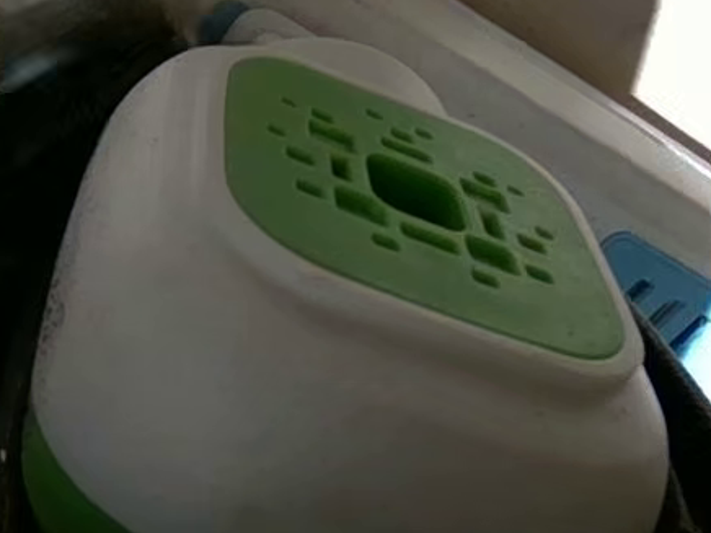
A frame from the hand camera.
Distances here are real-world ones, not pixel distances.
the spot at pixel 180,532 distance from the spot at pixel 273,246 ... 0.9 inches.
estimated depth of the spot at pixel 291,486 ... 3.0 inches.
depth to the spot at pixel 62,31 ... 4.6 inches.
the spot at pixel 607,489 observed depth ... 3.3 inches.
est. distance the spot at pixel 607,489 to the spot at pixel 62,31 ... 3.0 inches.
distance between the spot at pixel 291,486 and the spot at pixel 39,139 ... 2.3 inches.
